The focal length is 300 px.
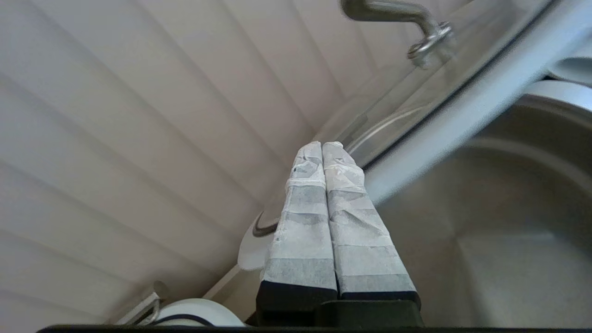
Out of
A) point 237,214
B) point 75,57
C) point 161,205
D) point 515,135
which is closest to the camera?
point 75,57

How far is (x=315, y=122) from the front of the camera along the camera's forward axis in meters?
0.503

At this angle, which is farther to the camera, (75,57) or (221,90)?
(221,90)

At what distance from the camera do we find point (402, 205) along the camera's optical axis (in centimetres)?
43.1

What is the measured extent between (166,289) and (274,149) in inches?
10.67

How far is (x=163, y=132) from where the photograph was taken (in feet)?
1.269

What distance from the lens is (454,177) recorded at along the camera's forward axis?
0.411m

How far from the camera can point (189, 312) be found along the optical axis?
38.8 cm

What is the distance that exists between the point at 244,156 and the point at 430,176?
0.275 m

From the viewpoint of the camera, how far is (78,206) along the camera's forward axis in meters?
0.379

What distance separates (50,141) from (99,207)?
0.103 meters

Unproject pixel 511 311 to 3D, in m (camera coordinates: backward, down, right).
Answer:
(-0.295, 0.139, 0.213)

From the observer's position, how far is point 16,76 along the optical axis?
0.292 meters

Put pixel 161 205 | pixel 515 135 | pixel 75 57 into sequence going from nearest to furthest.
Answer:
pixel 75 57 < pixel 515 135 < pixel 161 205

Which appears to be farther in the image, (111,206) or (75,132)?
(111,206)

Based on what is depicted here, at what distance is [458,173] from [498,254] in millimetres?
119

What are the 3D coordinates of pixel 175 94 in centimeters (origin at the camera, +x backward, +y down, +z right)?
(-37.0, -9.4, -14.6)

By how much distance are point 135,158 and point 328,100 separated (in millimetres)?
298

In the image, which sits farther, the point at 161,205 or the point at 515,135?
the point at 161,205

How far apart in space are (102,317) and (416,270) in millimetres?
481

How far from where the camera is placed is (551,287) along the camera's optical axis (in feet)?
0.951

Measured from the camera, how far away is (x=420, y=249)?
0.386 meters

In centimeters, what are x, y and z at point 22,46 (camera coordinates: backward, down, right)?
(-28.3, -11.7, -25.5)
